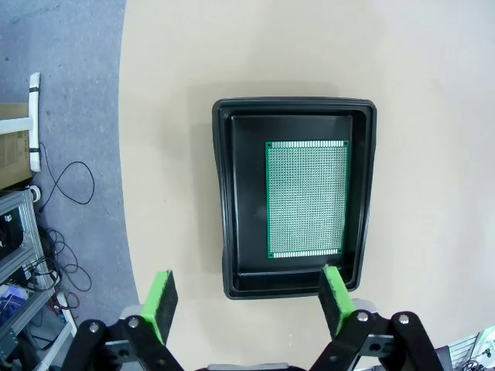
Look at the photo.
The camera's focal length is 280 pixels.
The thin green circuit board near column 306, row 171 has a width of 8 centimetres.
